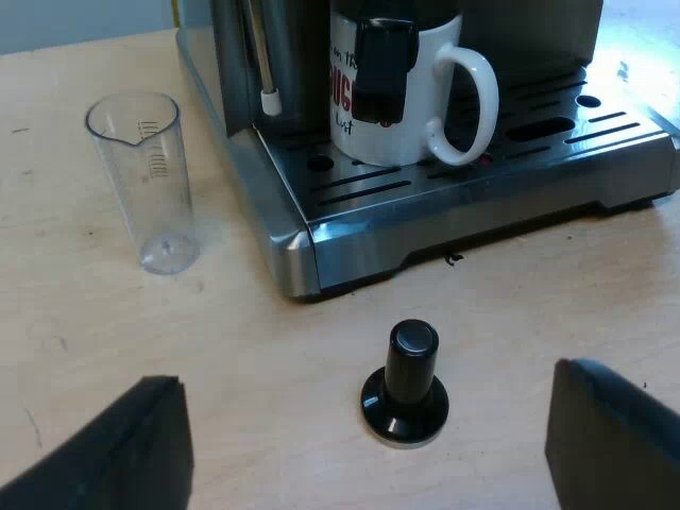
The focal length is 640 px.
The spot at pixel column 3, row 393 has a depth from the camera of 14.4 in.
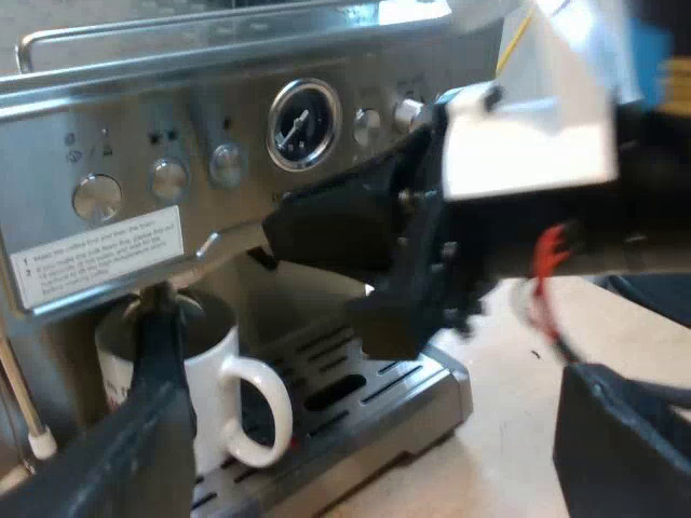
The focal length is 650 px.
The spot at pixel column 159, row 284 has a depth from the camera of 13.0 in.
